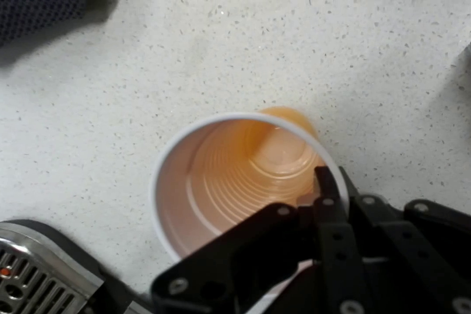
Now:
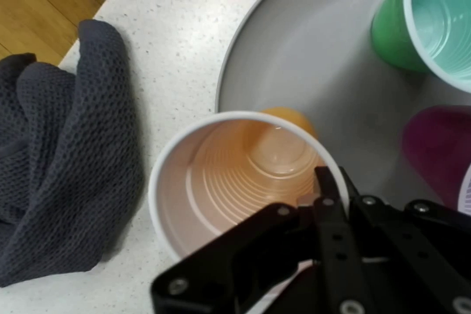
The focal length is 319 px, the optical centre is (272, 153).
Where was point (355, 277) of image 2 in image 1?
on the gripper
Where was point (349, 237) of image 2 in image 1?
on the gripper
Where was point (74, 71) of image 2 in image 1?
out of view
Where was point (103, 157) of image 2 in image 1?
out of view
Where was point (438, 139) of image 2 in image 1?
out of view
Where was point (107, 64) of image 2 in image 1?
out of view
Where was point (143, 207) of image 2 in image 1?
out of view
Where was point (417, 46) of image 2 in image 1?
out of view
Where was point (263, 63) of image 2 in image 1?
out of view
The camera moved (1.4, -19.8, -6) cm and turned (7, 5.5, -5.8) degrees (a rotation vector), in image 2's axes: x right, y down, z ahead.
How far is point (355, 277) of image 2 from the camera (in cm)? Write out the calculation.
In image 1: it moves with the camera, so can't triangulate
Estimated depth ≈ 7.8 cm
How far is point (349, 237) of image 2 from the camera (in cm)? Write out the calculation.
In image 1: it moves with the camera, so can't triangulate
Estimated depth ≈ 9.4 cm
